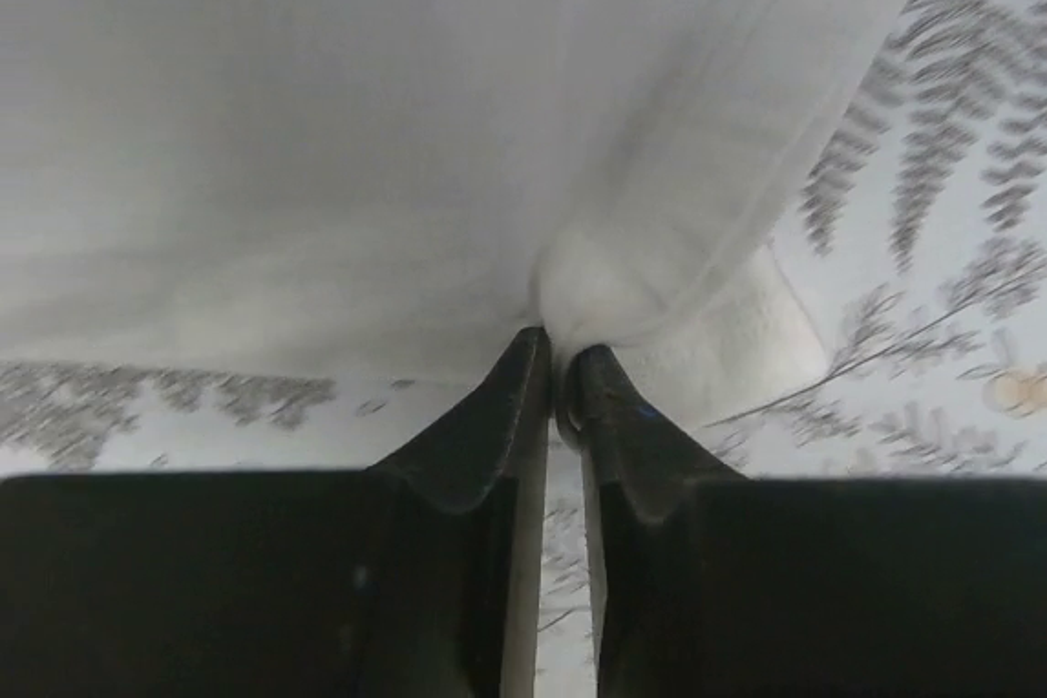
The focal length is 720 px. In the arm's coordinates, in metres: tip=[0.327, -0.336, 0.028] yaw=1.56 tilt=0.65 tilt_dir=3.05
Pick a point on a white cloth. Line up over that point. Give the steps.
White cloth: at (335, 68)
Where the gripper would land: (562, 347)
Gap right in the image ≈ -0.044 m
Gap up in the image ≈ 0.058 m
Image right, in the arm's axes = (cos(yaw), sin(yaw)) = (cos(1.56), sin(1.56)) = (0.011, 1.000)
Image up, in the arm's axes = (-sin(yaw), cos(yaw)) = (-1.000, 0.011)
Move = gap right * image right + gap up * image up = -0.044 * (0.011, 1.000) + 0.058 * (-1.000, 0.011) = (-0.058, -0.043) m
Goal = tip + move = (0.327, -0.336) + (-0.058, -0.043) = (0.269, -0.379) m
Distance to move = sqrt((-0.058)^2 + (-0.043)^2) = 0.072 m
Already lined up (within 0.02 m)? 0.072 >= 0.02, so no
